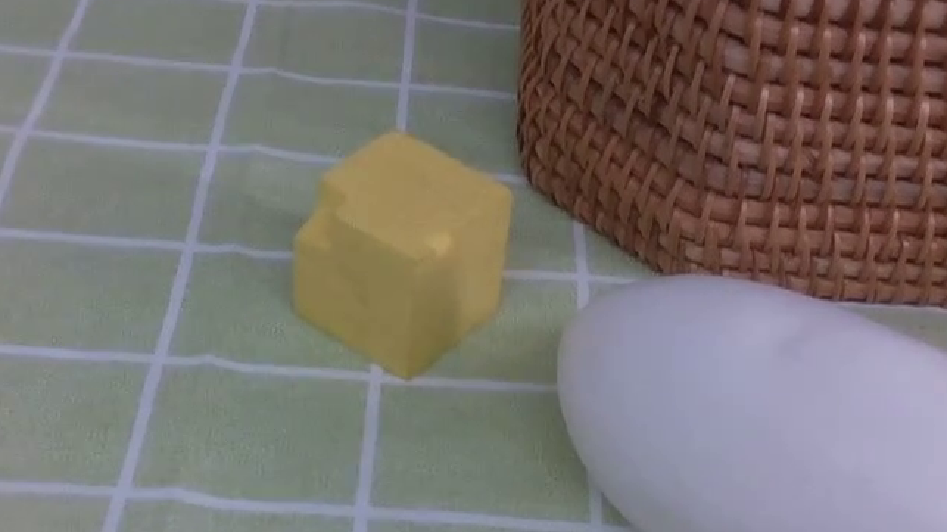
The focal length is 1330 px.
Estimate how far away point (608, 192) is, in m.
0.318
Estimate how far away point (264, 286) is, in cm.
30.7
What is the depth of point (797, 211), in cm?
29.9
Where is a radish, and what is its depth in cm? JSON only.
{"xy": [838, 467], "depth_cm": 21.6}
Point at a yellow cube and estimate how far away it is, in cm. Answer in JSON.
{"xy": [399, 246], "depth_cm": 26.6}
